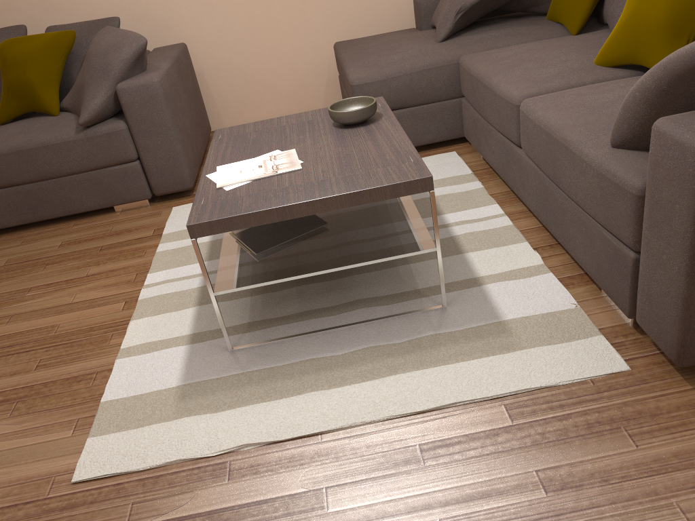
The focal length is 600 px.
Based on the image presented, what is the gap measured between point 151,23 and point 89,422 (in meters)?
3.51

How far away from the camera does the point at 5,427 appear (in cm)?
217

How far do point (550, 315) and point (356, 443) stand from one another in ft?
2.84

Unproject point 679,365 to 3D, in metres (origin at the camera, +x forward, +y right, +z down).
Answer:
(1.77, 0.98, 0.31)

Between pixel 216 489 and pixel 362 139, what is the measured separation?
146 cm

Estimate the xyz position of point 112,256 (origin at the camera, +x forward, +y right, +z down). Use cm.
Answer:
(326, -127, -2)

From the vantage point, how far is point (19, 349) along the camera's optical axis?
8.55 feet

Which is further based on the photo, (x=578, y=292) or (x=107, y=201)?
(x=107, y=201)

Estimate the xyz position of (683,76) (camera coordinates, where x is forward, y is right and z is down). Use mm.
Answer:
(1623, 907, -495)

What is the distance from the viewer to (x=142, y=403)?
2.13 metres

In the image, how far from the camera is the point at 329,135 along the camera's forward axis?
2.62 meters

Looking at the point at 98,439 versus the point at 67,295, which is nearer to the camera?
the point at 98,439

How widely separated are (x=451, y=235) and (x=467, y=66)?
111cm

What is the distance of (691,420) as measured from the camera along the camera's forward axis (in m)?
1.68

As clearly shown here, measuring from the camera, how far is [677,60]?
5.28 ft

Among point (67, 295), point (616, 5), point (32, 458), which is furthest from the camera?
point (616, 5)

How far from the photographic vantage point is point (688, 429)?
1656mm

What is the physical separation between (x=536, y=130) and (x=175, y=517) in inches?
76.5

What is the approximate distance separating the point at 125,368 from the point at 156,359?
0.40 feet

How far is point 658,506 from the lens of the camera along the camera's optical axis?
1478mm

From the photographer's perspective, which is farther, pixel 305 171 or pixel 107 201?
pixel 107 201

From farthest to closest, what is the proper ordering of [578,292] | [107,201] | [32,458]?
1. [107,201]
2. [578,292]
3. [32,458]

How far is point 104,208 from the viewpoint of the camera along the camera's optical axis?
391 cm
